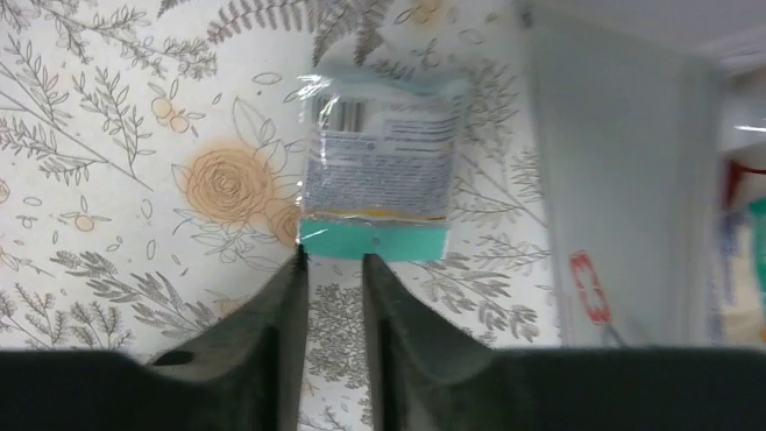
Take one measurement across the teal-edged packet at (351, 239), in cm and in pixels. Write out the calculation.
Physical size ≈ 7.6 cm
Opposite edges: (299, 238), (444, 243)
Apparent size = √((444 - 299)² + (243 - 238)²) = 145 px
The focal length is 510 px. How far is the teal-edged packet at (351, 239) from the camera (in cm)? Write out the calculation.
Distance = focal length × physical size / apparent size = 510 × 7.6 / 145 = 26.7 cm
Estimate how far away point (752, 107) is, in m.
0.190
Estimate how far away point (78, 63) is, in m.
0.214
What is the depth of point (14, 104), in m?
0.222
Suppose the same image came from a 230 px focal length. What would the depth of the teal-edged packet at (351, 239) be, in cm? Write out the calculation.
Distance = focal length × physical size / apparent size = 230 × 7.6 / 145 = 12.1 cm
